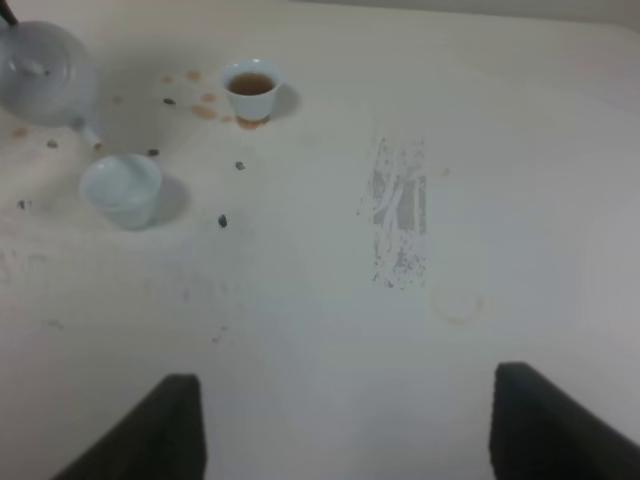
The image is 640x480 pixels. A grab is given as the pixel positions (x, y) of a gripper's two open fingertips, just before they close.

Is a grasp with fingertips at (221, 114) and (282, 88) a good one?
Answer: Yes

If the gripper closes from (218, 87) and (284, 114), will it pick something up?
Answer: Yes

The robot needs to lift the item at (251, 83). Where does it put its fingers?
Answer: [[214, 102], [292, 100]]

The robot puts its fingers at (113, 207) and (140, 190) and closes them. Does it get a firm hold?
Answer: No

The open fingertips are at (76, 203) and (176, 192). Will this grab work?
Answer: Yes

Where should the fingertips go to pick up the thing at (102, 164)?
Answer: [[76, 217], [176, 187]]

